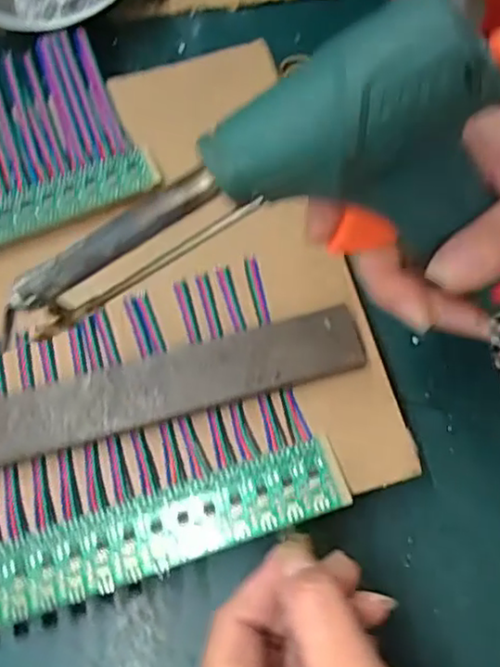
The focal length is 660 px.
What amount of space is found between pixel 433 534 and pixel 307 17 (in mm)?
331

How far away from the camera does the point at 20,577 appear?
28.9 cm

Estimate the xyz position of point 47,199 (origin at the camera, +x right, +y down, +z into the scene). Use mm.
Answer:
(-108, -72, 345)

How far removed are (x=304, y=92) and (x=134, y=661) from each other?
262 mm

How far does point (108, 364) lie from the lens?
30.6 centimetres

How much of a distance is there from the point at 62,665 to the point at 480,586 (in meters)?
0.196

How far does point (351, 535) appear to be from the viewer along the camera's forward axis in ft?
1.073

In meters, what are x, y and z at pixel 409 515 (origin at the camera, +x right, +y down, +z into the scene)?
(0.078, 0.088, 0.330)

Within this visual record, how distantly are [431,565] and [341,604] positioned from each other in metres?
0.110

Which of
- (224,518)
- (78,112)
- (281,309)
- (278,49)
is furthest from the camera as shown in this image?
(278,49)

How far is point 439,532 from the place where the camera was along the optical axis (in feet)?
1.070

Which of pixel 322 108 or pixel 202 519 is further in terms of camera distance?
pixel 202 519

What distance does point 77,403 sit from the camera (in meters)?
0.300

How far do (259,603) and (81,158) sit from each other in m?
0.243

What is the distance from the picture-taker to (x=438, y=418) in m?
0.344

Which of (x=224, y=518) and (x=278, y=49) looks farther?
(x=278, y=49)

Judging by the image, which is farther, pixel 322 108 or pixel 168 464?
pixel 168 464

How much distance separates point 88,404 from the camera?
0.300 metres

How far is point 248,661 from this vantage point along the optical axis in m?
0.232

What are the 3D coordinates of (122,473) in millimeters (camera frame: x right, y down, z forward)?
(-58, 63, 304)

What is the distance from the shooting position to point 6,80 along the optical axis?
379mm

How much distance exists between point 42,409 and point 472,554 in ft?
0.701

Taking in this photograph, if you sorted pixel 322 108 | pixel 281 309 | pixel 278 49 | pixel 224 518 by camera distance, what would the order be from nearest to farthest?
pixel 322 108 → pixel 224 518 → pixel 281 309 → pixel 278 49
